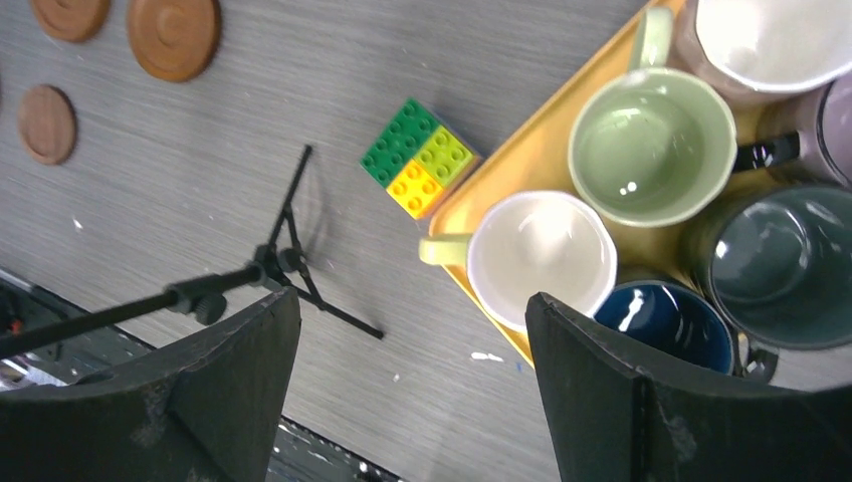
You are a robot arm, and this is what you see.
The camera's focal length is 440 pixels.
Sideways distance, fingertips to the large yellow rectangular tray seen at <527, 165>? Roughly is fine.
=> right 4 inches
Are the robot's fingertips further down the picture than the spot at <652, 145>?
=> yes
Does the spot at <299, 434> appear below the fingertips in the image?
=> yes
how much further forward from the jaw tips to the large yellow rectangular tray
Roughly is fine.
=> roughly 8 inches
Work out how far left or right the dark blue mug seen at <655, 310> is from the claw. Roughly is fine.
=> right 7 inches
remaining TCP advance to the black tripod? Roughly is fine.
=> roughly 3 inches
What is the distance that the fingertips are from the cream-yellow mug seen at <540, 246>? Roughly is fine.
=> roughly 6 inches
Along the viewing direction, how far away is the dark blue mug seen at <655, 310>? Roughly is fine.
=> roughly 13 inches
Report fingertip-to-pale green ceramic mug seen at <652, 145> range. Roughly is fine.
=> roughly 10 inches
